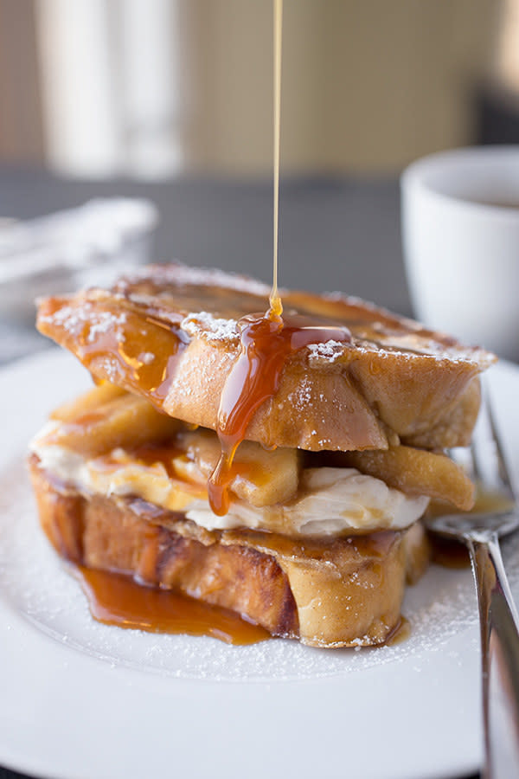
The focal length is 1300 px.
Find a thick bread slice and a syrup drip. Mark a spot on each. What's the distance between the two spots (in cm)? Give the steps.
Thick bread slice: at (315, 383), depth: about 31.0 cm
Syrup drip: at (258, 384), depth: about 30.8 cm
Difference in the image plane: about 1.4 cm
Depth difference = 31.0 - 30.8 = 0.2 cm
Straight-line distance = sqrt(difference in the image plane^2 + depth difference^2) = sqrt(1.4^2 + 0.2^2) = 1.4 cm
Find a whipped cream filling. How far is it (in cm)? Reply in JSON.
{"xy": [294, 517], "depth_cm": 31.8}
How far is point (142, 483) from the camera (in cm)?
33.4
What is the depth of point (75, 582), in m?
0.341
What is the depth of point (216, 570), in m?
0.333
